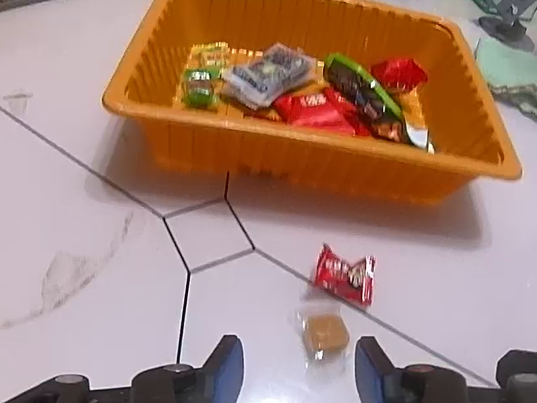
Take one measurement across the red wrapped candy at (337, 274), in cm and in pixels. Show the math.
True size ≈ 3.8 cm
Opposite edges: (315, 268), (373, 284)
Apparent size = √((373 − 315)² + (284 − 268)²) = 60 px
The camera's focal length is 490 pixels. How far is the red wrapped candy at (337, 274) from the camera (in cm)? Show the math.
Depth = focal length × true size ÷ apparent size = 490 × 3.8 ÷ 60 = 31.0 cm
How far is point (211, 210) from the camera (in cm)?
32.3
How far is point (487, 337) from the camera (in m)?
0.30
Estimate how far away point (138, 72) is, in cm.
30.3
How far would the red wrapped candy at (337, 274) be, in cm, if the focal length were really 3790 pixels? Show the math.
Depth = focal length × true size ÷ apparent size = 3790 × 3.8 ÷ 60 = 240.0 cm
